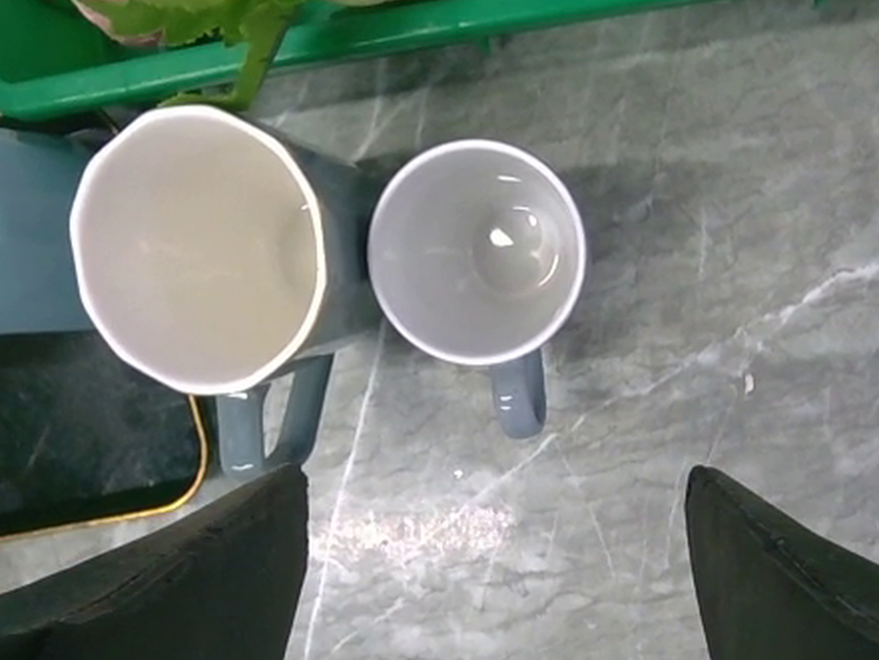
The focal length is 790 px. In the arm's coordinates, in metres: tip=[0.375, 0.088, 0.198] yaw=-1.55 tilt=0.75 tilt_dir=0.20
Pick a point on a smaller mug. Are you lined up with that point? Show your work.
Smaller mug: at (475, 244)
Where the gripper would land, going straight down: (590, 372)
Offset right in the image ≈ -0.045 m
Offset up in the image ≈ 0.053 m
Image right, in the arm's axes = (cos(yaw), sin(yaw)) = (cos(-1.55), sin(-1.55)) = (0.021, -1.000)
Image up, in the arm's axes = (-sin(yaw), cos(yaw)) = (1.000, 0.021)
Move = offset right * image right + offset up * image up = -0.045 * (0.021, -1.000) + 0.053 * (1.000, 0.021) = (0.052, 0.046) m
New position = tip + move = (0.375, 0.088) + (0.052, 0.046) = (0.427, 0.134) m
Distance to move = sqrt(0.052^2 + 0.046^2) = 0.069 m
Lined up (within 0.02 m)? 0.069 >= 0.02, so no
